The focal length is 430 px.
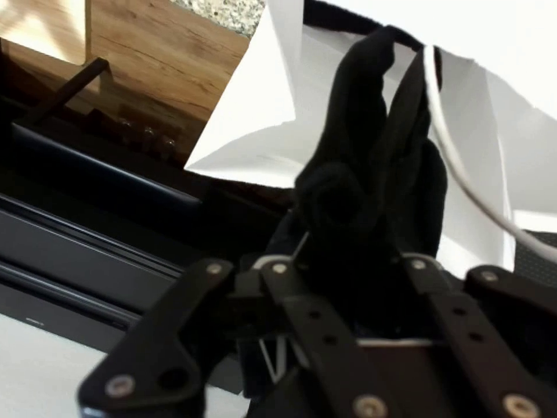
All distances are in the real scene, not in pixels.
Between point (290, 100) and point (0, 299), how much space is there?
1372mm

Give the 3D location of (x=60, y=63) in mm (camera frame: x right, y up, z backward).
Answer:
(-843, 561, -1623)

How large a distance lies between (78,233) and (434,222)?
3.715 feet

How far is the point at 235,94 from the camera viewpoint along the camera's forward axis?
269mm

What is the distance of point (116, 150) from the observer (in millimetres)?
1297

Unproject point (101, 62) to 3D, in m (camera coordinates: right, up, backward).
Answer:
(-0.655, 0.541, -1.562)

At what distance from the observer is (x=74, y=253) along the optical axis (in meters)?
1.124

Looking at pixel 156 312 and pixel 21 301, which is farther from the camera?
pixel 21 301

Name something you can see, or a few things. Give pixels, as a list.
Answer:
- white handle (466, 180)

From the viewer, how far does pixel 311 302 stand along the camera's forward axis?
0.335 feet

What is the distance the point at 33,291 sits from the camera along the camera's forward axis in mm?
1225

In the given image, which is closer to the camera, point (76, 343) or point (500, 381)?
point (500, 381)

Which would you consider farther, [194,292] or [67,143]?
[67,143]

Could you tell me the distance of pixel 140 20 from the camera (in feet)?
4.758

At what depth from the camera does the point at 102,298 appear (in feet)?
3.975

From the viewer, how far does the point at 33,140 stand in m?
1.230

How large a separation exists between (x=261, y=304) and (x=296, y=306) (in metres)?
0.018

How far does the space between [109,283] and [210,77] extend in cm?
81.5
